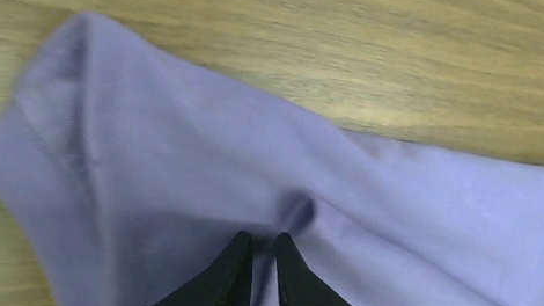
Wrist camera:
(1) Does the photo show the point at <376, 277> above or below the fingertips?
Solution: Below.
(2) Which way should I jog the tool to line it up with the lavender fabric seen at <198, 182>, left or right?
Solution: Left.
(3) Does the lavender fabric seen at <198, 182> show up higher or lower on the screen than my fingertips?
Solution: Higher.
